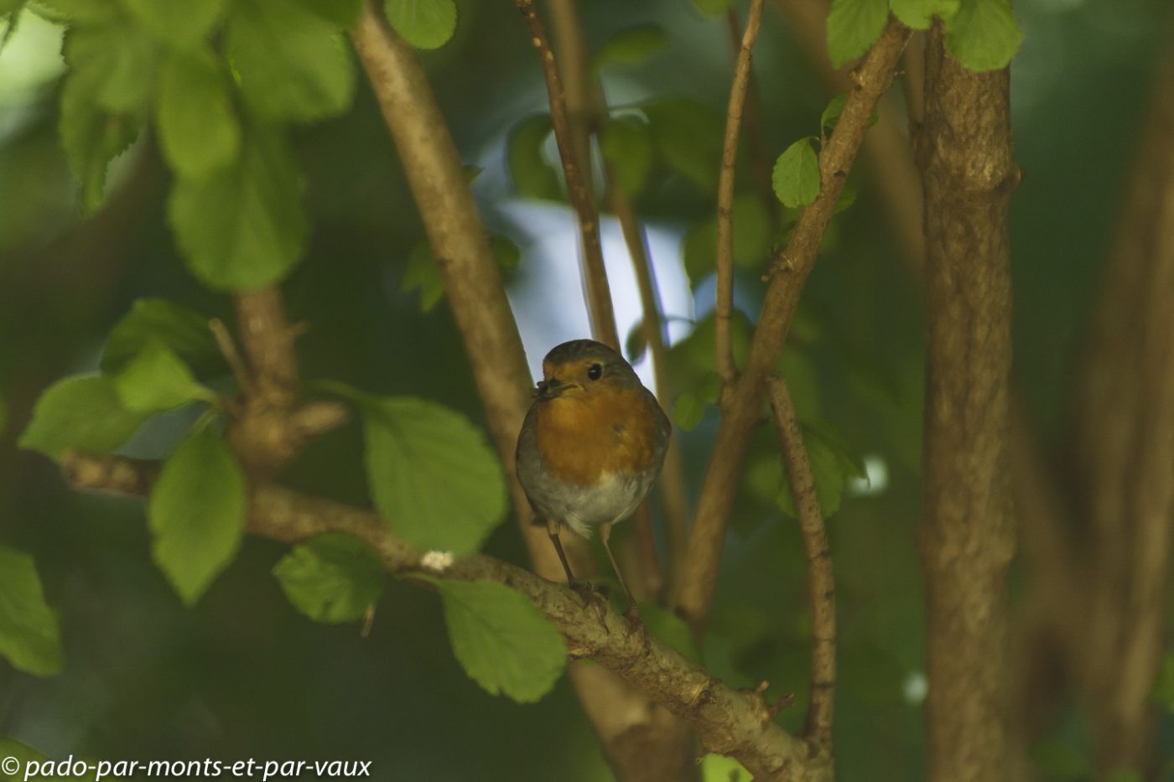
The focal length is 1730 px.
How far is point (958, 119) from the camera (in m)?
1.08
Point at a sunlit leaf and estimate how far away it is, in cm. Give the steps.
Location: (196, 512)
Edge pixels: (187, 603), (208, 427)
Size in the image = √((208 − 187)² + (603 − 427)²) = 177 px
True size ≈ 8.8 cm
Depth = focal length × true size / size in the image = 1730 × 8.8 / 177 = 86.0 cm
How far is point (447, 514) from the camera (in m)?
0.87
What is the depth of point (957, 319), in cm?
117.7
